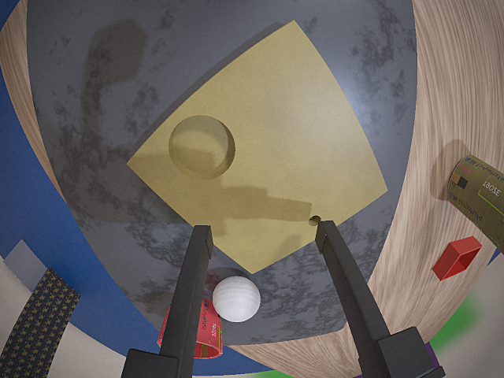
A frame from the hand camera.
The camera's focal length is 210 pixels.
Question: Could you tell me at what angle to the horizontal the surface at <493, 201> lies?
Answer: 90 degrees.

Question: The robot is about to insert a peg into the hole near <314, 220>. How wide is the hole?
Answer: 0.4 inches.

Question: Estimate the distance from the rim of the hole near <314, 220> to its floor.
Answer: 0.3 inches.

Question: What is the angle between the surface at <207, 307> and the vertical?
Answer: 9 degrees.

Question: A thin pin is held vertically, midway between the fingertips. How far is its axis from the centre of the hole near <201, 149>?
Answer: 2.6 inches.

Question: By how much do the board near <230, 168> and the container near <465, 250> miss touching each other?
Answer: 9.0 inches.

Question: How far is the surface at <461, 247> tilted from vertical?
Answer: 0 degrees.

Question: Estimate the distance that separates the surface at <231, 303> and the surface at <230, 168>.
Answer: 4.8 inches.

